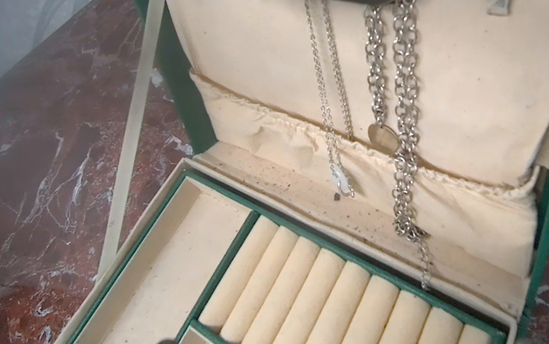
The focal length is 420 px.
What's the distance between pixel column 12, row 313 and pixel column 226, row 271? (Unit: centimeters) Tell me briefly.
The actual distance between pixel column 12, row 313 and pixel column 226, row 271 is close to 23.6cm.
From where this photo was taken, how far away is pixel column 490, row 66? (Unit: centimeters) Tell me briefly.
Pixel column 490, row 66 is at a depth of 14.2cm.
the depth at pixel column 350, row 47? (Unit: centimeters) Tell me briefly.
The depth of pixel column 350, row 47 is 18.2cm.
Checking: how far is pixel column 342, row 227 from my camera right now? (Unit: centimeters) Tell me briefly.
The distance from the camera to pixel column 342, row 227 is 23.4cm.
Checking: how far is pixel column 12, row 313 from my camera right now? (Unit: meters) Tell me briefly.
Seen from the camera, pixel column 12, row 313 lies at a depth of 0.397m.
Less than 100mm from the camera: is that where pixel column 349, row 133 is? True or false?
false
